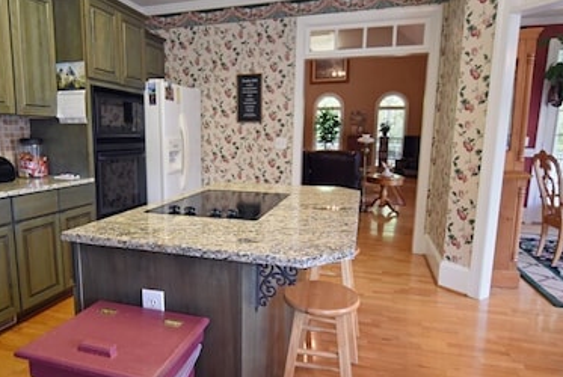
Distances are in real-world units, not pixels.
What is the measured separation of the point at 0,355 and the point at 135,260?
1471mm

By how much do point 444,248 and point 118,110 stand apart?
2.87m

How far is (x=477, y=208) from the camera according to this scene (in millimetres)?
3066

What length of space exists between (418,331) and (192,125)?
291 cm

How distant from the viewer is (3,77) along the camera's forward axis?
2.35 meters

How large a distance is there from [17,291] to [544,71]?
239 inches

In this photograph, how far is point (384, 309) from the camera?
9.48 feet

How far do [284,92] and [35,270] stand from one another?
9.66ft

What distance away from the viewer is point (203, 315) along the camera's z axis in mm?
1256

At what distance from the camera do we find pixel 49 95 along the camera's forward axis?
8.87 ft

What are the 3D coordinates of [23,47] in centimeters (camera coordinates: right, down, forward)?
(-174, -95, 247)

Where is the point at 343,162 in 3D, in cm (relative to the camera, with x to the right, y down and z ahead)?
(88, -39, 606)

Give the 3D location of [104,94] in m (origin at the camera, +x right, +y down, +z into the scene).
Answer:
(-1.41, -0.74, 2.98)

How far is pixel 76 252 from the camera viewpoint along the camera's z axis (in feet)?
4.35

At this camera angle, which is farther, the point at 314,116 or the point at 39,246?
the point at 314,116

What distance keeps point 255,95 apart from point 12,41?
2.42 metres

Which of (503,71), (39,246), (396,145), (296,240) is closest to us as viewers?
(296,240)

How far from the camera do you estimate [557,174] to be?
3.96 meters

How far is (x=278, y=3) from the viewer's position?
13.5 feet

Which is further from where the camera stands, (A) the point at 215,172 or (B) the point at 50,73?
(A) the point at 215,172

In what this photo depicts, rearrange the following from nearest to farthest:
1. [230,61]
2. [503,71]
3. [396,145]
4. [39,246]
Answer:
[39,246] < [503,71] < [230,61] < [396,145]

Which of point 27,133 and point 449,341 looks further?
point 27,133

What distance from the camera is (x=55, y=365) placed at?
95cm
